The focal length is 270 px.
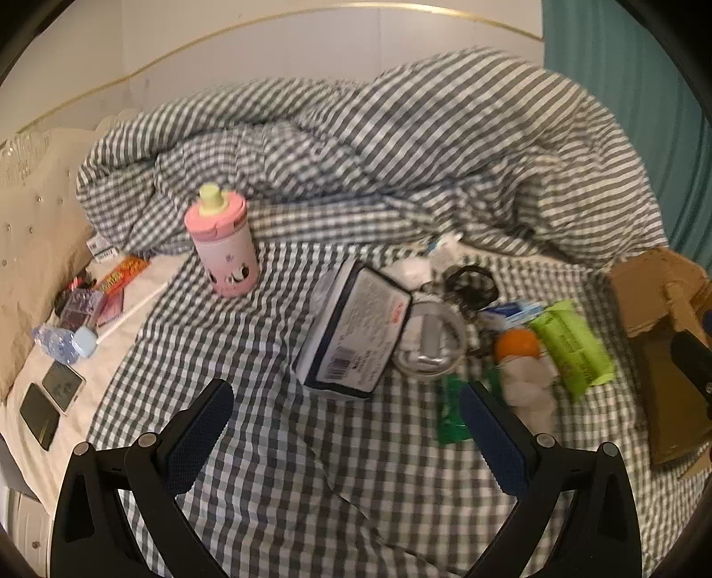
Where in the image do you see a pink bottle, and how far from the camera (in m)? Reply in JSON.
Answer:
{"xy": [224, 245], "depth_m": 0.312}

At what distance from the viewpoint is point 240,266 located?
0.353 meters

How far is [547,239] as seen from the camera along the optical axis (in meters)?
0.339

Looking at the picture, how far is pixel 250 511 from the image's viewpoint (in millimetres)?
187

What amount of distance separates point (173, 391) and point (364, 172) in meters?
0.372

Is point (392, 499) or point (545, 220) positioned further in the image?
point (545, 220)

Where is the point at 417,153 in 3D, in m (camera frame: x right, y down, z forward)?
(0.093, -0.199, 0.314)

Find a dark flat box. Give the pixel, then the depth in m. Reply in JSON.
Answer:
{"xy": [356, 329], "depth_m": 0.229}

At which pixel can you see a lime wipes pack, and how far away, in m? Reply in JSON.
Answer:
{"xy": [574, 347], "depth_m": 0.240}

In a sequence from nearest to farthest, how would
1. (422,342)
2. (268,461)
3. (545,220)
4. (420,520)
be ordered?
(420,520) < (268,461) < (422,342) < (545,220)

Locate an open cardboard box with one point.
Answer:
(668, 329)

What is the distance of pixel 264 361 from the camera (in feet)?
0.982

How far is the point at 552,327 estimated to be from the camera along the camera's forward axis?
0.266 metres

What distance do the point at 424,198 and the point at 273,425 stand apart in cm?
36.6

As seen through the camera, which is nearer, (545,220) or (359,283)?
(359,283)

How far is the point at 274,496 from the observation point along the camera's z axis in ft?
0.648

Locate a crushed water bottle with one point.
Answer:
[62, 340]

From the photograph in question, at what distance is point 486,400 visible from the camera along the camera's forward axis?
89mm

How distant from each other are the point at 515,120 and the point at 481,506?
453 millimetres

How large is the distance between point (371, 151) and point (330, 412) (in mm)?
311

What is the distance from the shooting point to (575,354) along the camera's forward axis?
23.3 centimetres

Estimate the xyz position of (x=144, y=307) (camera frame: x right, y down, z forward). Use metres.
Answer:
(-0.335, 0.004, 0.368)
